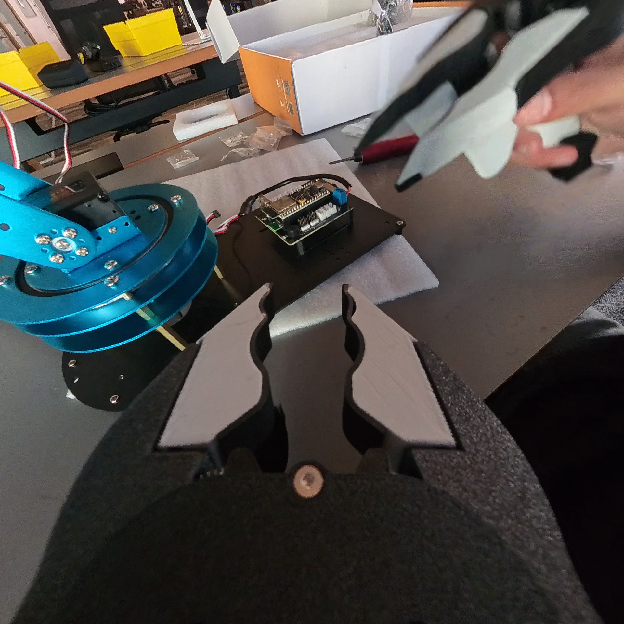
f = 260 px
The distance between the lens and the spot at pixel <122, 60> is 1141 millimetres.
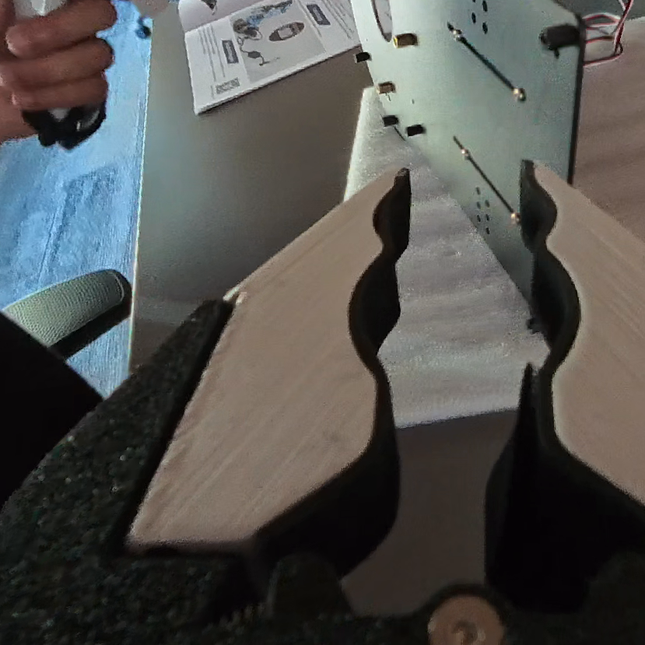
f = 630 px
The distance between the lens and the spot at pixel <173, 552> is 71 millimetres.
